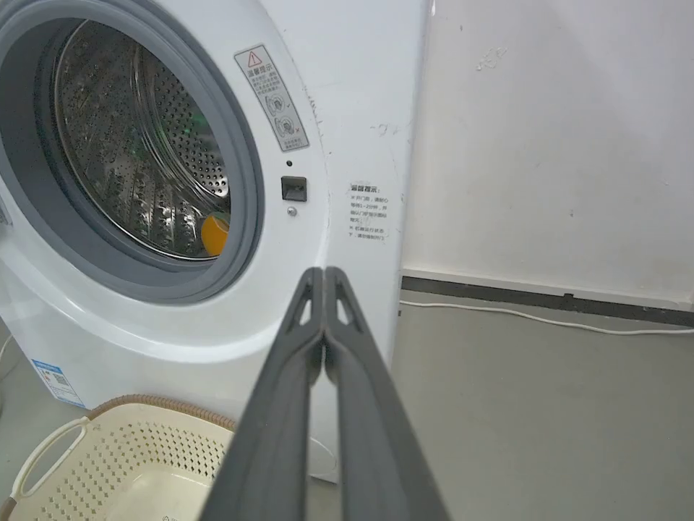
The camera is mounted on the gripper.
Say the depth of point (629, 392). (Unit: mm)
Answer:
701 mm
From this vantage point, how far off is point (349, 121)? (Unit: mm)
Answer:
252 mm
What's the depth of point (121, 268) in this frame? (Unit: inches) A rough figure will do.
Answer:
18 in
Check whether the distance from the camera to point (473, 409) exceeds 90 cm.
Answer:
no
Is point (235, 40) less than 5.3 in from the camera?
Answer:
no
